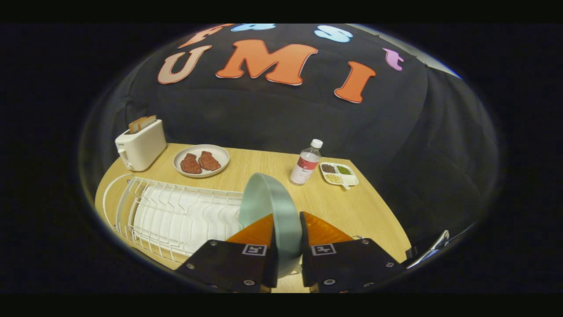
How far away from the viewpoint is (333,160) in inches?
26.23

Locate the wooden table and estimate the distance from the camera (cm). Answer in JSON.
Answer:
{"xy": [352, 207], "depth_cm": 43.2}

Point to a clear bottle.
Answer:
[305, 163]

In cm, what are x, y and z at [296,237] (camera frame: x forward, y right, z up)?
(9.7, 0.9, -6.5)

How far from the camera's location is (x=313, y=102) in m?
0.51

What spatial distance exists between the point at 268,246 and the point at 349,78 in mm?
644

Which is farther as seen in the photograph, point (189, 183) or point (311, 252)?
point (189, 183)

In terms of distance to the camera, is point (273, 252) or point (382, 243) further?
point (382, 243)

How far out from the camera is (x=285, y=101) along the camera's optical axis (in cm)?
50.4

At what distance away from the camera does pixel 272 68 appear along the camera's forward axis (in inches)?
15.87

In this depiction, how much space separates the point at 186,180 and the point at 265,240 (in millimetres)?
386

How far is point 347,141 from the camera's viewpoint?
659 millimetres

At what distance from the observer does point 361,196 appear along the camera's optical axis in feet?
1.59

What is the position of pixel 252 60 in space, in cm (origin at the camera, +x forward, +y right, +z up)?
(36.9, -11.5, 42.1)

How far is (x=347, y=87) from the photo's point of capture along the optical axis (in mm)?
470

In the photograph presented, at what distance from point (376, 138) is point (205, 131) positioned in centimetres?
84.1

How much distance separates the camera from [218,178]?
0.40m

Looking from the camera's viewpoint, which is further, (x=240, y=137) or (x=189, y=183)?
(x=240, y=137)

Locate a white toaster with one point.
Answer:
[140, 145]

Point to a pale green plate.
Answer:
(272, 207)

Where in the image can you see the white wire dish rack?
[176,215]

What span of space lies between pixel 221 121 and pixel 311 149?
1.290 ft
